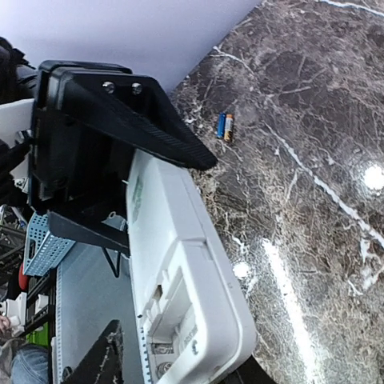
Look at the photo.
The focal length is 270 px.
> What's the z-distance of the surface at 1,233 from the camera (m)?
2.826 m
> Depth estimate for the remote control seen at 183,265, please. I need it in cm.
7.7 cm
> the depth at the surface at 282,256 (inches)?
10.4 in
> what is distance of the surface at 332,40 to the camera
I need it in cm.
29.4 cm
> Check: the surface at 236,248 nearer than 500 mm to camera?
yes
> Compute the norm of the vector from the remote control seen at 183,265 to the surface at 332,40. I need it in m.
0.364 m
